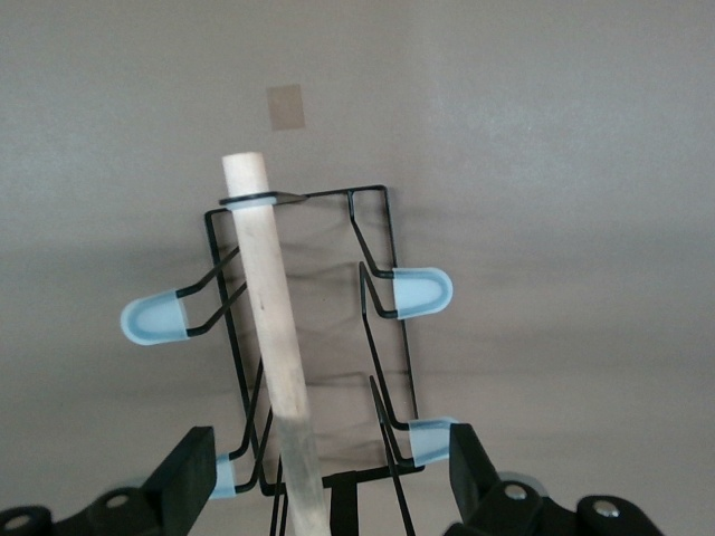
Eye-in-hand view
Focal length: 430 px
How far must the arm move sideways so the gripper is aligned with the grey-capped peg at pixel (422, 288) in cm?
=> Probably 3.6cm right.
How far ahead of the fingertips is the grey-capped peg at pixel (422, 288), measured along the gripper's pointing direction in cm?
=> Around 2.1cm to go.
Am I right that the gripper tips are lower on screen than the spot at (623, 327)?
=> Yes.
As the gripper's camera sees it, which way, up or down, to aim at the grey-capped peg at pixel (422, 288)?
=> In the picture, up.
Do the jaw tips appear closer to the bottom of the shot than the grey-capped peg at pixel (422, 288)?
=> Yes.
